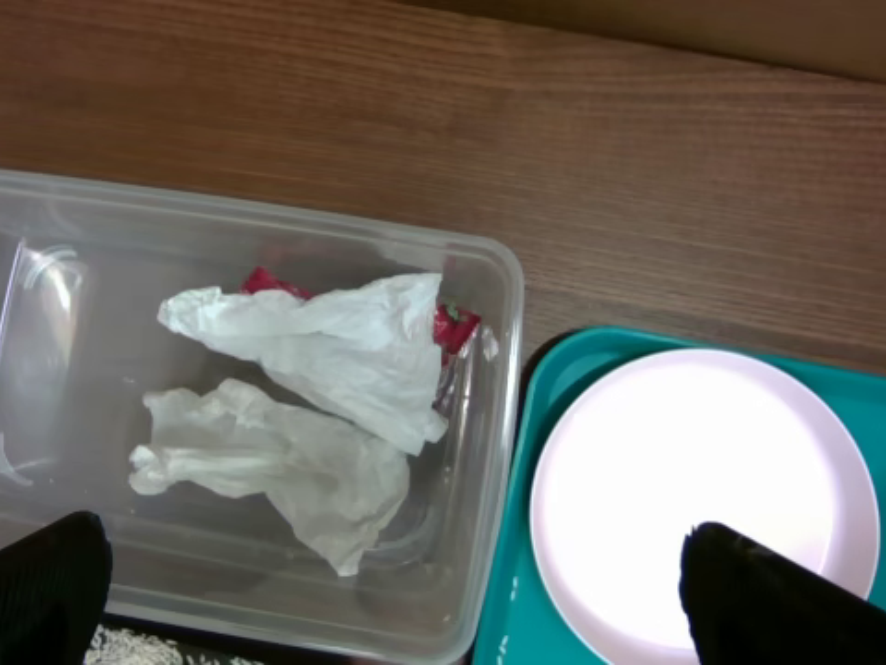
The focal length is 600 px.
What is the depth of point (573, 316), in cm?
36.2
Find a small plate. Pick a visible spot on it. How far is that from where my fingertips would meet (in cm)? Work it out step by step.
Where the fingertips would meet: pixel (393, 546), depth ≈ 9.5 cm
Small plate: pixel (698, 440), depth ≈ 34.4 cm
Forward = object depth − fingertip depth = 34.4 − 9.5 = 24.9 cm
Right of the fingertips ≈ 17.3 cm
Down from the fingertips ≈ 2.7 cm
Distance = √(forward² + right² + down²) = √(24.9² + 17.3² + 2.7²) = 30.4 cm
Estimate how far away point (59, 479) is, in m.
0.369
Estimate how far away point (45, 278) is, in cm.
37.7
